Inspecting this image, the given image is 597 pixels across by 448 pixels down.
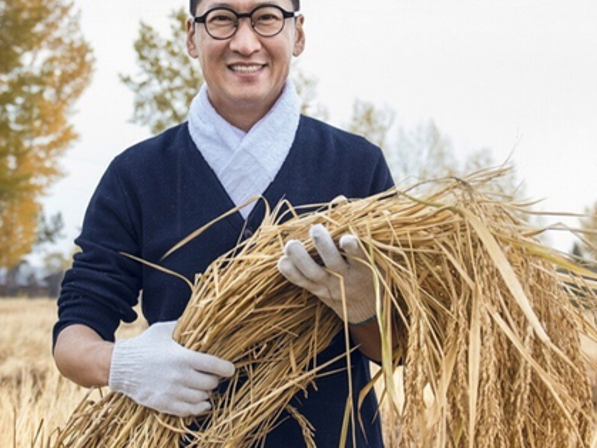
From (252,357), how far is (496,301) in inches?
19.5

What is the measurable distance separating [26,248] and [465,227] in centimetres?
1738

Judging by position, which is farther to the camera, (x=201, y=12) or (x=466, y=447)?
(x=201, y=12)

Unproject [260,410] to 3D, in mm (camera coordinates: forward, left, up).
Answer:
(1484, 71, -345)

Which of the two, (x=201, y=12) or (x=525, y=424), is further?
(x=201, y=12)

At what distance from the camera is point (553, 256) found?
1345mm

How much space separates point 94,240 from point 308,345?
53 centimetres

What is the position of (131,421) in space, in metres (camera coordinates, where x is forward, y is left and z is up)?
(1.52, 0.32, -0.38)

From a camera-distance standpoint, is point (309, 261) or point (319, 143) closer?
point (309, 261)

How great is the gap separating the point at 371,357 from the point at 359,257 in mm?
331

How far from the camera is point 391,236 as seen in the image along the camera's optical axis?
1352 millimetres

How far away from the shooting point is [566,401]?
1.34m

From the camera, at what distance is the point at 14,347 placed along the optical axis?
25.9ft

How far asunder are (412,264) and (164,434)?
588 mm

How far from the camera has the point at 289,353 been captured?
4.93 feet

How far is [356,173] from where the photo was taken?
1.78 meters

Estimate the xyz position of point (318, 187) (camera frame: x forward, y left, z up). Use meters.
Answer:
(1.72, -0.04, 0.08)

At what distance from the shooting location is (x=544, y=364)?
4.36 ft

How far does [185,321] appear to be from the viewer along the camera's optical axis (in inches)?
60.0

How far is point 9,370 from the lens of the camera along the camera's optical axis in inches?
249

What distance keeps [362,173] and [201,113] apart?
38cm
